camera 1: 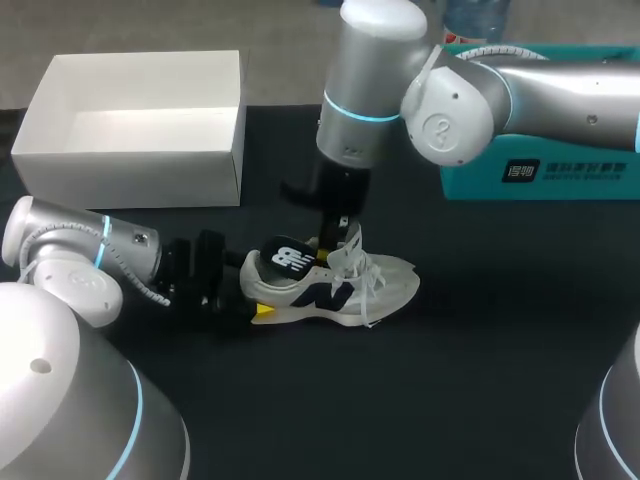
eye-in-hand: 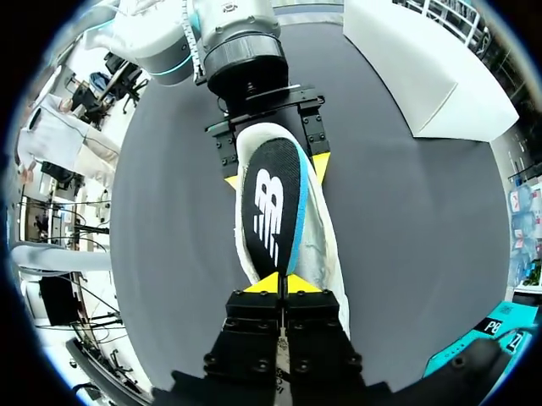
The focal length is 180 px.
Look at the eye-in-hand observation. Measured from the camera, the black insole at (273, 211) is 11.2 centimeters away.
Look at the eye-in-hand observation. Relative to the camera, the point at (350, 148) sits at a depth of 22.8 centimeters.
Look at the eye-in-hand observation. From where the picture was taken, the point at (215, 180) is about 25.0 centimeters away.
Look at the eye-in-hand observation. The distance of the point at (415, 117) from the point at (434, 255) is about 21.0 centimeters.
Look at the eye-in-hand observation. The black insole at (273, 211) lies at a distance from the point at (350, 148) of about 17.6 centimeters.
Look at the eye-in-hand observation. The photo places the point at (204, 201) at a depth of 24.7 centimeters.
